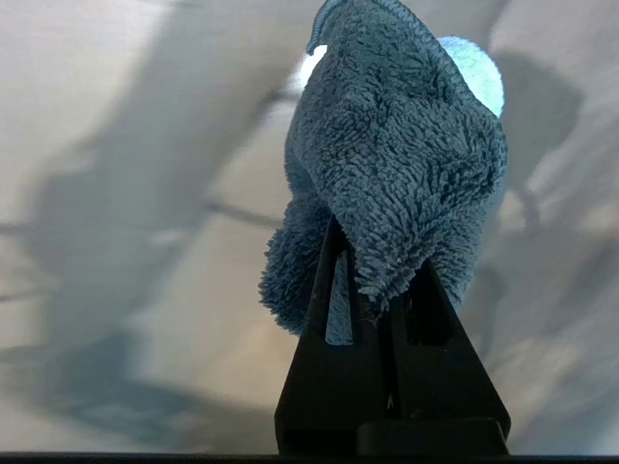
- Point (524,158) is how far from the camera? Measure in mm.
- 280 millimetres
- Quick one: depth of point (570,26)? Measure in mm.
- 243 millimetres
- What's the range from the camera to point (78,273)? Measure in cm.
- 36.8 centimetres
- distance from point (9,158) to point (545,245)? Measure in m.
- 0.411 metres
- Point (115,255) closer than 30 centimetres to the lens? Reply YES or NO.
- NO
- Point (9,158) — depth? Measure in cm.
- 33.1 centimetres
